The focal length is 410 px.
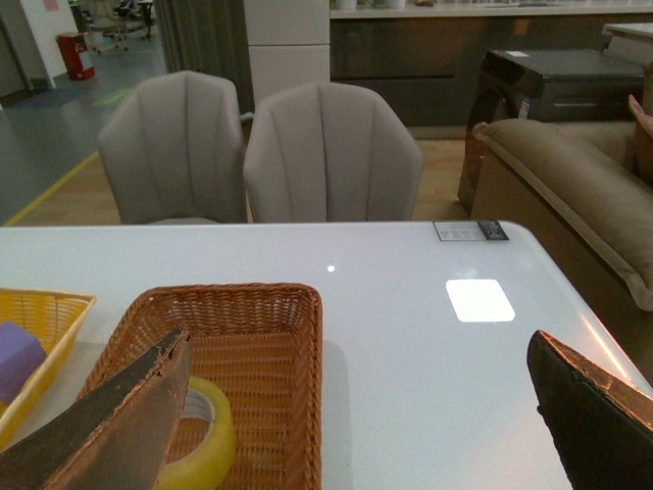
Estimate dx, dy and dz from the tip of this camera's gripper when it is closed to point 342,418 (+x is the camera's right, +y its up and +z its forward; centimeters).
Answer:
(1.0, -16.6, 35.4)

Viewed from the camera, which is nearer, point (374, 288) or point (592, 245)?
point (374, 288)

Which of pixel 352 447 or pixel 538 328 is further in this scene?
pixel 538 328

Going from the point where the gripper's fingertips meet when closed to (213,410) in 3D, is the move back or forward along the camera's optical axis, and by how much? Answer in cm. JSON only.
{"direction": "forward", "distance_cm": 29.4}

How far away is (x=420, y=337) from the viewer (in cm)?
56.9

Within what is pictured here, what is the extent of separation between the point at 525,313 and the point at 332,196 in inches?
23.21

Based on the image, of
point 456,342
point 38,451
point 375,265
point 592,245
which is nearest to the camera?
point 38,451

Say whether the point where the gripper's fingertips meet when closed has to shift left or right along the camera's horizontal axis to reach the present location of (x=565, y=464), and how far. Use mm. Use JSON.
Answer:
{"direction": "right", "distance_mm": 43}

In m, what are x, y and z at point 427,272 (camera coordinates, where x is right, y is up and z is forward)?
(0.175, -0.039, 0.710)

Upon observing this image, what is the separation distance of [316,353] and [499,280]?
0.401 m

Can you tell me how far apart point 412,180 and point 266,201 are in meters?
0.365

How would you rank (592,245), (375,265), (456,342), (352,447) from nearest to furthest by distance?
(352,447) → (456,342) → (375,265) → (592,245)

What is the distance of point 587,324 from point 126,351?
25.20 inches

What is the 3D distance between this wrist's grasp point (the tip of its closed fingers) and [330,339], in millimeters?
458

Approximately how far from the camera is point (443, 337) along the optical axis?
1.885ft

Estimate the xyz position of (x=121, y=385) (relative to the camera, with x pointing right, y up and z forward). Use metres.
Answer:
(-0.038, -0.025, 0.076)

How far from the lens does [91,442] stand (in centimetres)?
6.3

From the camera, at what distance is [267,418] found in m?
0.439

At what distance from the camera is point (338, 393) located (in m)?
0.479

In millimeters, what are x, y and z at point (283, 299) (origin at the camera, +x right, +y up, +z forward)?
(-57, -65, 530)

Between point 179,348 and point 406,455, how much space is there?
408 mm

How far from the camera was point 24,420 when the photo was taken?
0.448 meters

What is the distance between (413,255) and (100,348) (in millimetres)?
523

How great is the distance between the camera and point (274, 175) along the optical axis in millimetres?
1000

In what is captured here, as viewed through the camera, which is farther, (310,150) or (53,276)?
(310,150)

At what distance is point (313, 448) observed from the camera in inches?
14.14

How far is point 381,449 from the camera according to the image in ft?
1.412
